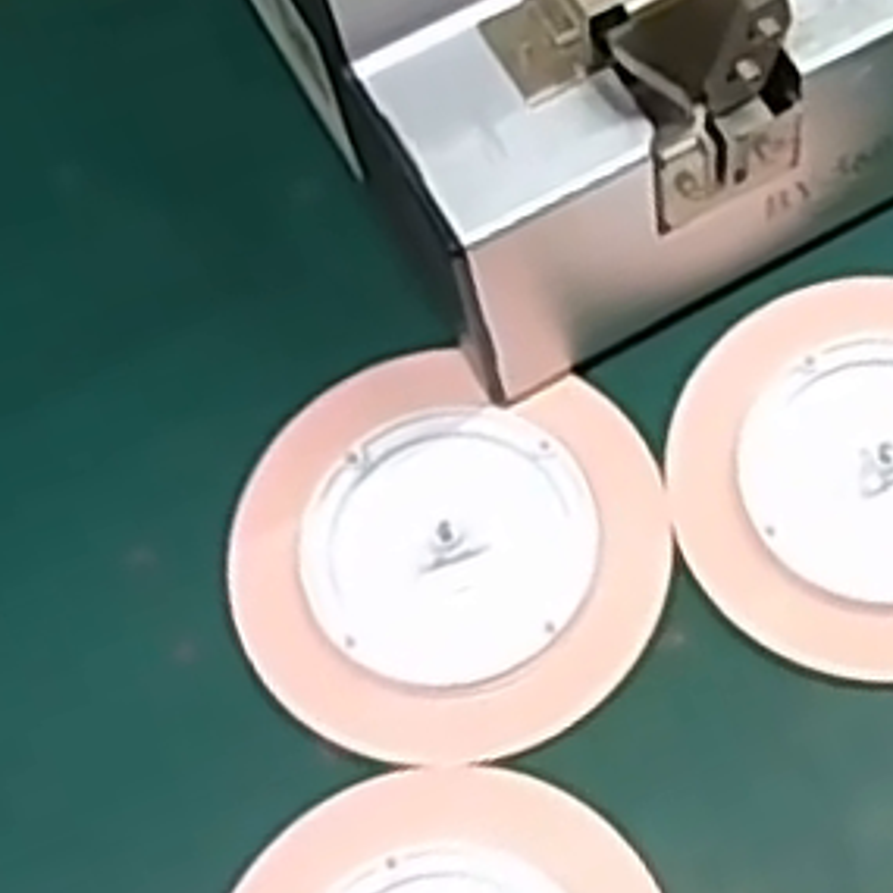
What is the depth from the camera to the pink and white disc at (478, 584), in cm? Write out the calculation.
Edges: (225, 558), (674, 558)
Physical size across the line of sight ≈ 10.6 cm
Apparent size = 674 − 225 = 449 px
Focal length ≈ 1790 px
Distance = focal length × physical size ÷ apparent size = 1790 × 10.6 ÷ 449 = 42.3 cm
